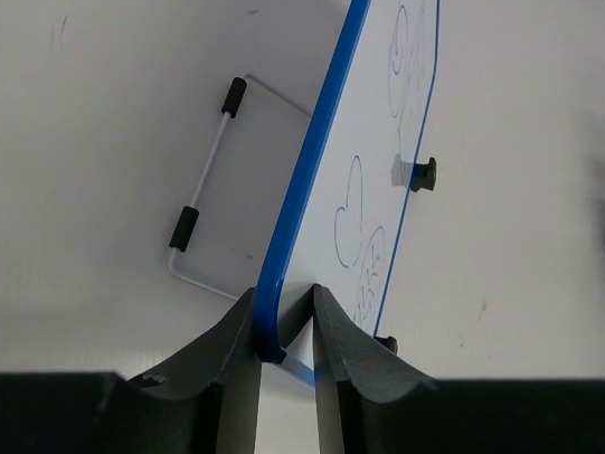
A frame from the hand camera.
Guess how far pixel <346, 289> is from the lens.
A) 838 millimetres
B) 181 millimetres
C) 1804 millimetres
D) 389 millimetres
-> B
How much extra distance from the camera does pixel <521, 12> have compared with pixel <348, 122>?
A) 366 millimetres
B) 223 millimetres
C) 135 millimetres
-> A
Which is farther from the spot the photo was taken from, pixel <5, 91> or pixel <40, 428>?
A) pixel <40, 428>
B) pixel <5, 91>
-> B
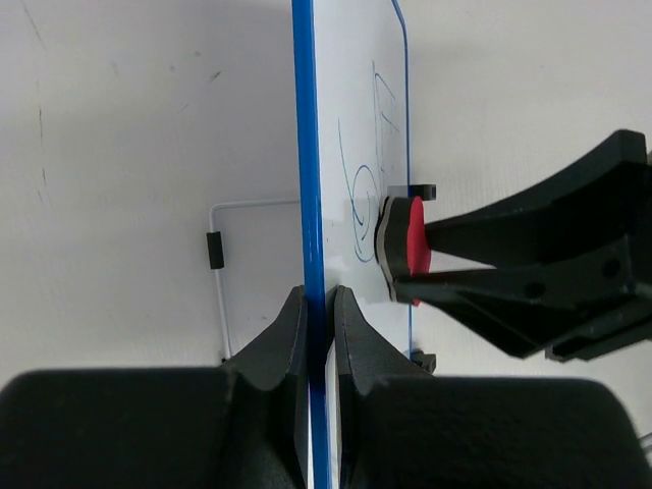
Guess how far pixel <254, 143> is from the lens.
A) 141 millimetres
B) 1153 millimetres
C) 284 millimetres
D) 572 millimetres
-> C
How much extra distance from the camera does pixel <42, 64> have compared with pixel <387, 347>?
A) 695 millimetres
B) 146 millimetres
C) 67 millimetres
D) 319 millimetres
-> B
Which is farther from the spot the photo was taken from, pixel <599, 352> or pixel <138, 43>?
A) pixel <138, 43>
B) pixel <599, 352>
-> A
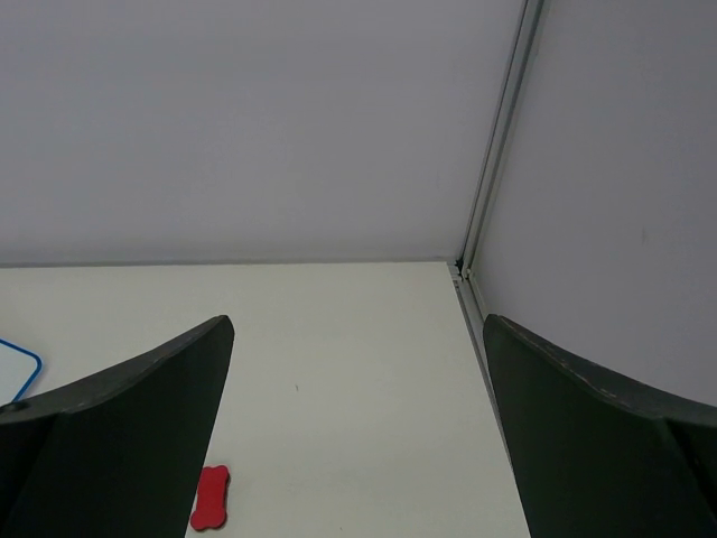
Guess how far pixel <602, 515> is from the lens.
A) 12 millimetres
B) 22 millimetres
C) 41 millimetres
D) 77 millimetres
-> D
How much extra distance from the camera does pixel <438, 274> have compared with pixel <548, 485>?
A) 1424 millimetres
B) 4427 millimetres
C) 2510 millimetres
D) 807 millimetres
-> D
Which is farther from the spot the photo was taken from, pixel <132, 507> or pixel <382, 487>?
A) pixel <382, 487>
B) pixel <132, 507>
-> A
